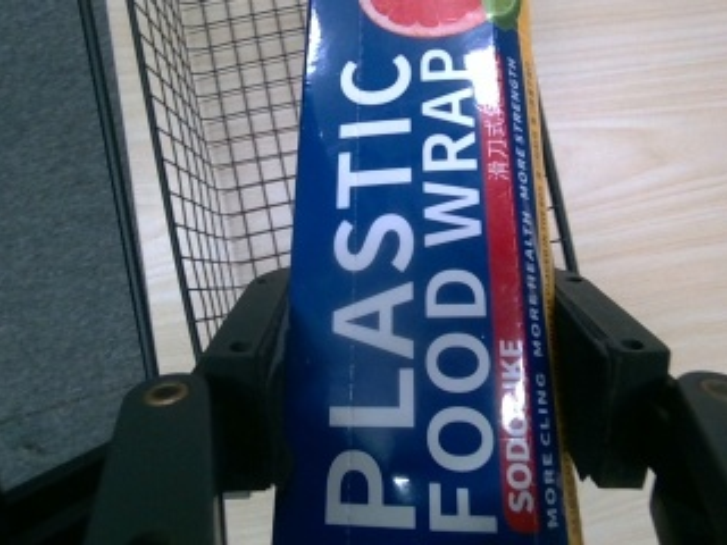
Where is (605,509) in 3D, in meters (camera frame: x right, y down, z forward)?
(0.131, 0.129, 0.264)

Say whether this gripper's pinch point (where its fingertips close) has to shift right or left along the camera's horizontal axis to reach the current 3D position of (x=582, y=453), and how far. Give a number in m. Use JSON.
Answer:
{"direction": "right", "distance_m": 0.025}

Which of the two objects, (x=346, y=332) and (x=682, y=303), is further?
(x=682, y=303)

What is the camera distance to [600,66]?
0.894 feet

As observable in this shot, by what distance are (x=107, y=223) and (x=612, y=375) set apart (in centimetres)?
99.6

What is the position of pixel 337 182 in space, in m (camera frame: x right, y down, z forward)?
(-0.005, -0.017, 0.092)

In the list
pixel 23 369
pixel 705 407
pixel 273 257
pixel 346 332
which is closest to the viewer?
pixel 705 407

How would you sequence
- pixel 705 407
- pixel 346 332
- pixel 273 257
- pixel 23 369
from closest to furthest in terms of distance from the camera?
pixel 705 407 < pixel 346 332 < pixel 273 257 < pixel 23 369

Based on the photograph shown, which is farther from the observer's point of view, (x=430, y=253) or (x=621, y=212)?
(x=621, y=212)

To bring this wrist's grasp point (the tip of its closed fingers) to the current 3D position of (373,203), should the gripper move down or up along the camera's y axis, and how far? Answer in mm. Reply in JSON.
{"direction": "up", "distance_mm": 20}

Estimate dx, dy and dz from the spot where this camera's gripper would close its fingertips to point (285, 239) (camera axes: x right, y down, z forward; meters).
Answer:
(-0.052, -0.025, 0.149)

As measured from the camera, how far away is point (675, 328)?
0.881ft

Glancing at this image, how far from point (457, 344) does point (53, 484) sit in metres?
0.06

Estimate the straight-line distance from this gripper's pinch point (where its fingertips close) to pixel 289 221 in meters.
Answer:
0.16

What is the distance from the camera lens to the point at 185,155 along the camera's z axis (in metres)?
0.26

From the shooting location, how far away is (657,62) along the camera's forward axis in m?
0.27

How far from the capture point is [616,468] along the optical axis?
0.244 feet

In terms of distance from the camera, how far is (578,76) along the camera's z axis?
27.2 cm

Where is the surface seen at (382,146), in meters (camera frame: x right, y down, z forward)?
(0.004, -0.024, 0.093)

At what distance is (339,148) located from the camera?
0.309 ft

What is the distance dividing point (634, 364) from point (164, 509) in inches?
2.47

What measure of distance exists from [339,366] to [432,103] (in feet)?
0.17

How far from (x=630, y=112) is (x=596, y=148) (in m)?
0.03

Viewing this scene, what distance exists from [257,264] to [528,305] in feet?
0.65

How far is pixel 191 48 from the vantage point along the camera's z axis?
0.862ft

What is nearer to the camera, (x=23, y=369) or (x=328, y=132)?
(x=328, y=132)

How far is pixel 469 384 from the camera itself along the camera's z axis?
0.08 meters
